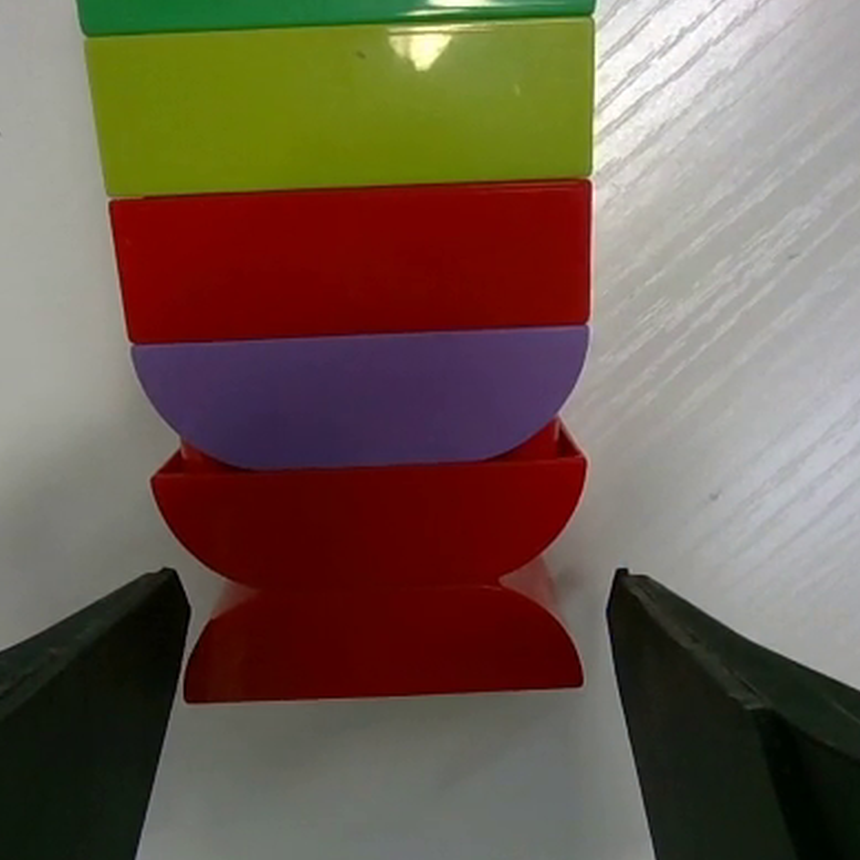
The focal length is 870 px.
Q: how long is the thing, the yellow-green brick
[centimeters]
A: 6.2 cm.
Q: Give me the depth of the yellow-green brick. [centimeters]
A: 10.8 cm.
